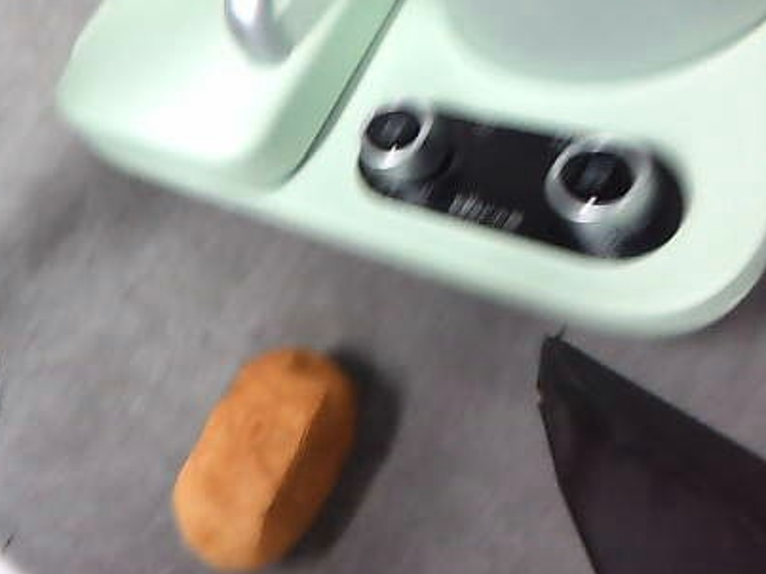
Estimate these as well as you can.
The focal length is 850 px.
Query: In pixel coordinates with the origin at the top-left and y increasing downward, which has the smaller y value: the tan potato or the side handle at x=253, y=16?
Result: the side handle
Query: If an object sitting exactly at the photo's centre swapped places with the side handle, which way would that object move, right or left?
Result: left
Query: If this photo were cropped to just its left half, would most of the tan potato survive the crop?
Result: yes
